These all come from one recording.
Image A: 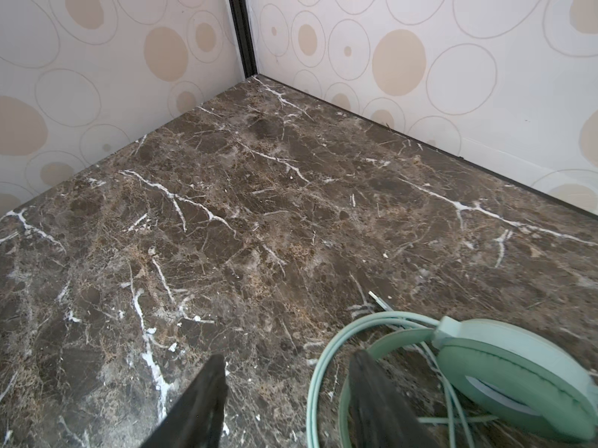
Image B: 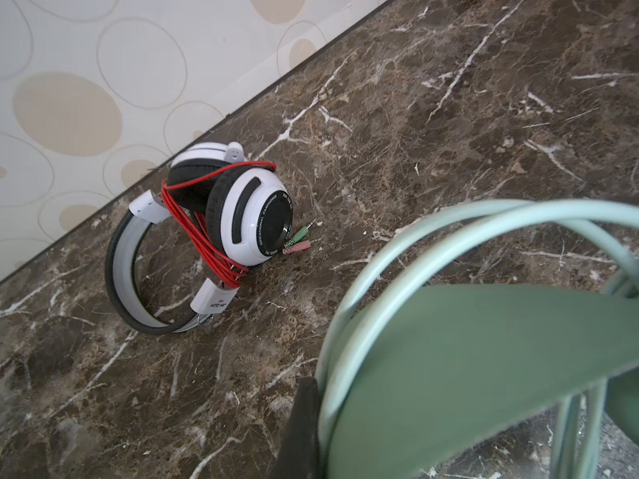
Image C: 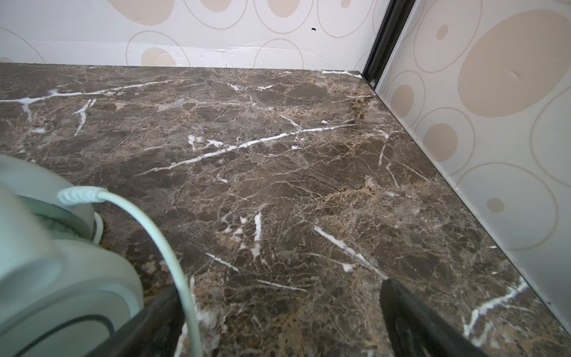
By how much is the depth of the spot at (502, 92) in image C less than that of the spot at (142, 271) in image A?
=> 12.2 cm
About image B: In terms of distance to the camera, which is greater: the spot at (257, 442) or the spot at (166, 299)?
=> the spot at (166, 299)
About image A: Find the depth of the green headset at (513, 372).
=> 19.2 cm
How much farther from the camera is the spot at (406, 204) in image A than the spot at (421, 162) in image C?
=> 14.8 cm
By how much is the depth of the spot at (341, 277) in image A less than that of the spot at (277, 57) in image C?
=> 5.5 cm
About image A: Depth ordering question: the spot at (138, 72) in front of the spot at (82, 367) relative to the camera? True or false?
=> false
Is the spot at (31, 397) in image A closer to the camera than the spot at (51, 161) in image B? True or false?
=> true
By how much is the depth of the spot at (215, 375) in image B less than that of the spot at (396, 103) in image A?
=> 22.8 cm
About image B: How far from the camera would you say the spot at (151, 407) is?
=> 28.9 cm
